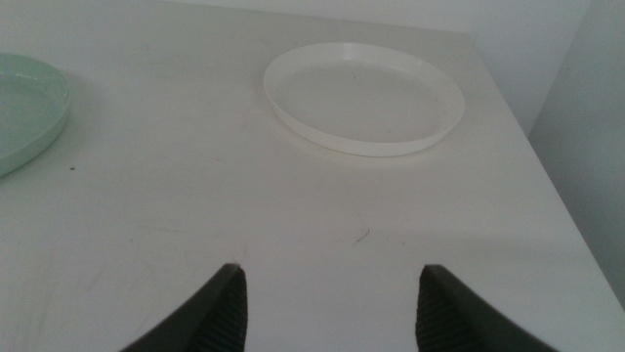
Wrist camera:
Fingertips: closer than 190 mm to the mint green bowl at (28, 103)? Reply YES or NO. NO
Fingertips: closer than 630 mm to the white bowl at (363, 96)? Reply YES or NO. YES
